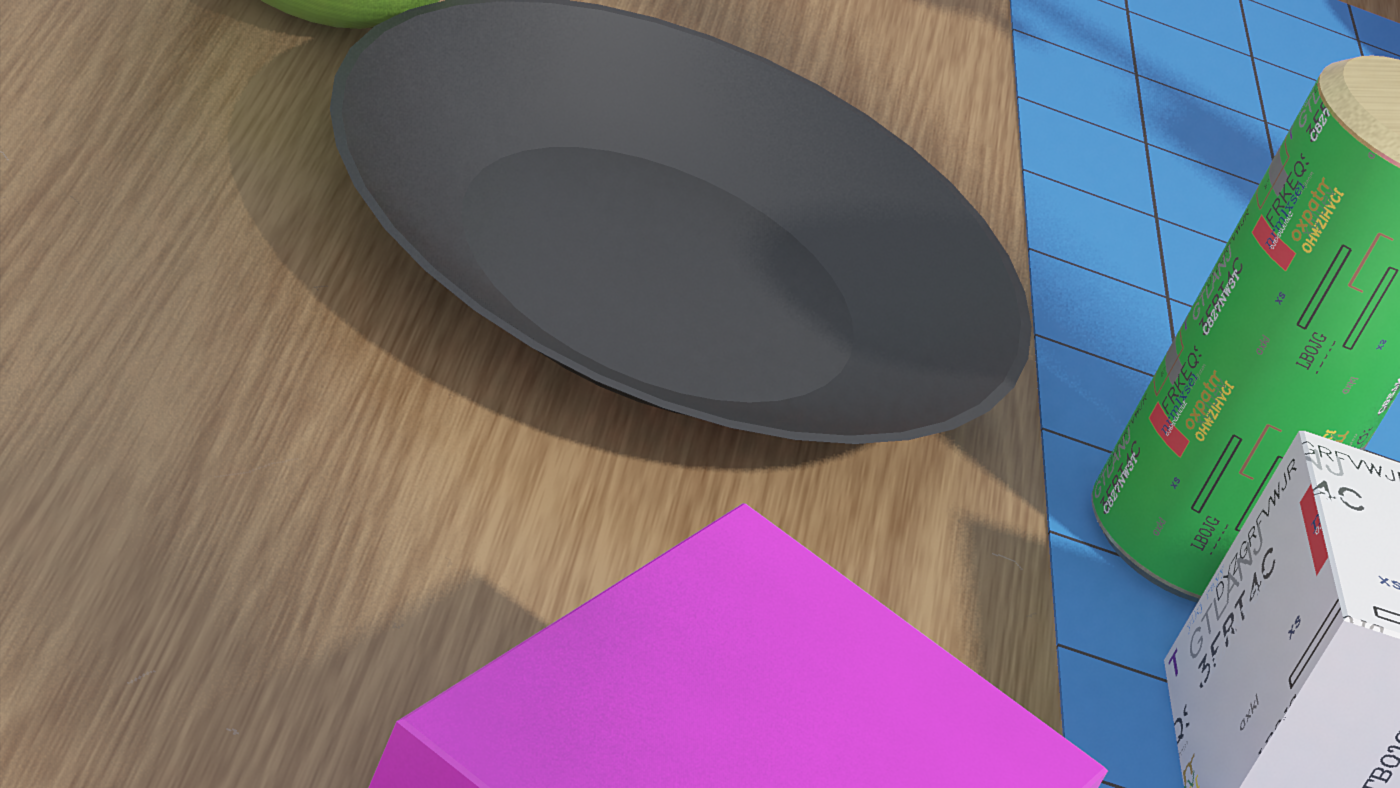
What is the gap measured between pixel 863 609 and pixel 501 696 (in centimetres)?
9.3

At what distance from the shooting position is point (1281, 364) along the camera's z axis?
74.9 cm

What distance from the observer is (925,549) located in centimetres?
76.8

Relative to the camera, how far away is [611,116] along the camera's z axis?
86.4 cm

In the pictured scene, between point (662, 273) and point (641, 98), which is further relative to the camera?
point (641, 98)

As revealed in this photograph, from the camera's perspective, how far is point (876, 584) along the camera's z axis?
749 millimetres

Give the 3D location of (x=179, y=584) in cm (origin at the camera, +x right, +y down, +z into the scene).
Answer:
(-10.7, 3.9, 65.8)

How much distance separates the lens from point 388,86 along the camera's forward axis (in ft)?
2.66

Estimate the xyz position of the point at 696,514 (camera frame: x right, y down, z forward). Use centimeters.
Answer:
(-0.1, 2.8, 74.5)

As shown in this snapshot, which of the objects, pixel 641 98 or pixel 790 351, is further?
pixel 641 98

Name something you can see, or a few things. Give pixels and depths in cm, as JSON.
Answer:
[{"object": "plate", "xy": [681, 220], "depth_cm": 84.2}]

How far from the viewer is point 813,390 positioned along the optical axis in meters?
0.80

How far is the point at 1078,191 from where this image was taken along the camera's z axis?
3.105ft

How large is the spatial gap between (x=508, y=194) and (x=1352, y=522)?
0.24m

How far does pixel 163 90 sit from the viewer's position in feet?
2.65

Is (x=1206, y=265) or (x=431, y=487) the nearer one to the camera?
(x=431, y=487)

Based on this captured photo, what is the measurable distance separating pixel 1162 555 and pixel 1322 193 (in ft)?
0.34

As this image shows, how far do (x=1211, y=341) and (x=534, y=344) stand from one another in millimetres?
162
